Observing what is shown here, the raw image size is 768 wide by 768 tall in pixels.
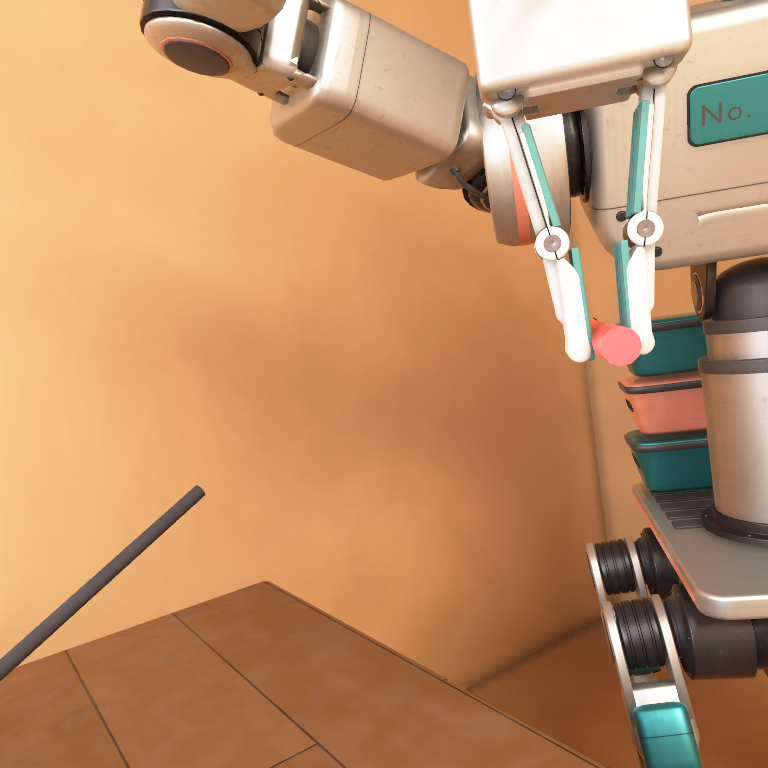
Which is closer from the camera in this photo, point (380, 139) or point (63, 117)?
point (380, 139)

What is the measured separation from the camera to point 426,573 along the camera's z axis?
1.586 meters

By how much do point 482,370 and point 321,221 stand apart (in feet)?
1.757

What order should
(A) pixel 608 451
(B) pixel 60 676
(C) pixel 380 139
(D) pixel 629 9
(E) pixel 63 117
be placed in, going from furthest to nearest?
(A) pixel 608 451
(E) pixel 63 117
(B) pixel 60 676
(C) pixel 380 139
(D) pixel 629 9

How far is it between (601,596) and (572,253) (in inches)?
31.72

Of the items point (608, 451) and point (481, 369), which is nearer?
point (481, 369)

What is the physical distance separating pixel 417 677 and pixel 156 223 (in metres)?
0.927

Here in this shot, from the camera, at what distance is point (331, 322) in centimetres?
145.7

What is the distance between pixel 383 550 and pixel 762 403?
91.0cm

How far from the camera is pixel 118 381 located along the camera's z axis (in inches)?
48.07

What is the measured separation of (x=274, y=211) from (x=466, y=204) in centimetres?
50.6

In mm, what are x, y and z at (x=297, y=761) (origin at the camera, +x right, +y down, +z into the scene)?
(-73, 321, 590)

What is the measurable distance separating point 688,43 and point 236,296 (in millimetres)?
1113

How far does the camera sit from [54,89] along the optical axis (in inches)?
46.06

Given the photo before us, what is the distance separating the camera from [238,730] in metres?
0.651

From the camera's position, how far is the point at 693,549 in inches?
32.87

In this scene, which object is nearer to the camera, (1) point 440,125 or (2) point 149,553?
(1) point 440,125

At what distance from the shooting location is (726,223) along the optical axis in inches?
29.00

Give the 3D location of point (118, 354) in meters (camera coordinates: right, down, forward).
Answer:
(-0.467, -0.052, 1.222)

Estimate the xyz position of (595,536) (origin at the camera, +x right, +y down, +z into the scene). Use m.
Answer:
(0.580, 0.418, 1.903)

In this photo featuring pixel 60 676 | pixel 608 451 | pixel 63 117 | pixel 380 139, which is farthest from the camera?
pixel 608 451

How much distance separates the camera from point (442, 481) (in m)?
1.614

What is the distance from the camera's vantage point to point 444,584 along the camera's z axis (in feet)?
5.294
